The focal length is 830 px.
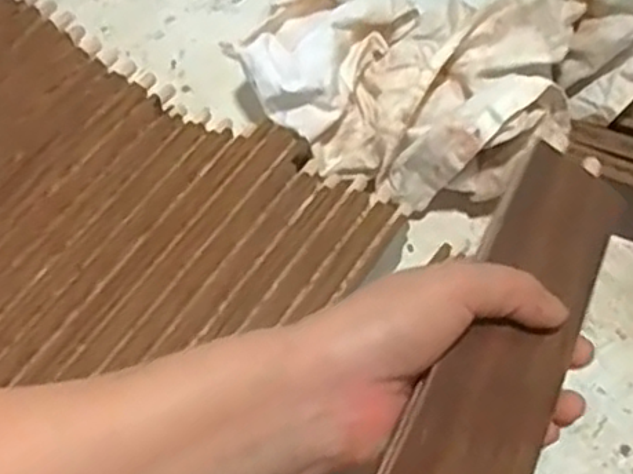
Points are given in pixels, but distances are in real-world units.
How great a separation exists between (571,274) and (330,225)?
15.4 cm

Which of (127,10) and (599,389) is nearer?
(599,389)

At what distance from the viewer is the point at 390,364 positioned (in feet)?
0.935

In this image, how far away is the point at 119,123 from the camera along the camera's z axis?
50.2cm

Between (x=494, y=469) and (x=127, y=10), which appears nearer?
(x=494, y=469)

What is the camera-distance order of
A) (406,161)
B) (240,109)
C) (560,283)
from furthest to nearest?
1. (240,109)
2. (406,161)
3. (560,283)

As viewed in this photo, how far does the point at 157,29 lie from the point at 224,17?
0.048 metres

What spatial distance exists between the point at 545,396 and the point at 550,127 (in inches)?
8.31

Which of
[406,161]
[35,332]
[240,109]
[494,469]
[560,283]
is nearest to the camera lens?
[494,469]

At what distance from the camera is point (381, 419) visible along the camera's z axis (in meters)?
0.290

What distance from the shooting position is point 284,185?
0.477m

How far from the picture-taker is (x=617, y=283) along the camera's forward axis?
1.630 ft

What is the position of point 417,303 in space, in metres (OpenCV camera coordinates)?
(0.036, 0.024, 0.293)

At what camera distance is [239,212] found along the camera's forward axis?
1.536 ft

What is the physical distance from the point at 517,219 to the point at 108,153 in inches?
9.85

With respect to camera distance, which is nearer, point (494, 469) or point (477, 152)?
point (494, 469)

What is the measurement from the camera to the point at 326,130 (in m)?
0.504

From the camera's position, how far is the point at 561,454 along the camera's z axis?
1.456 feet

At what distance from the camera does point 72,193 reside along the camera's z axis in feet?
1.556

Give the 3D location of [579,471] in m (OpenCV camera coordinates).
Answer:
(0.142, 0.127, 0.438)

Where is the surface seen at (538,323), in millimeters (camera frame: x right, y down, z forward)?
(86, 33, 318)

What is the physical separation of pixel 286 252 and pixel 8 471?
0.727 ft

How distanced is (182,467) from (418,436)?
3.16 inches
